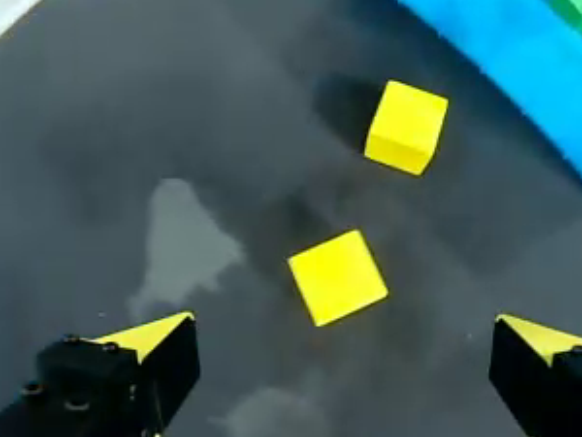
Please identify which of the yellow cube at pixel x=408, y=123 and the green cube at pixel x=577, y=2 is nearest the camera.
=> the yellow cube
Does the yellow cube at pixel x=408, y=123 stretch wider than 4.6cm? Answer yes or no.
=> no
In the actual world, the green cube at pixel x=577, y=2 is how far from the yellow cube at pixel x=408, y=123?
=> 14.8cm
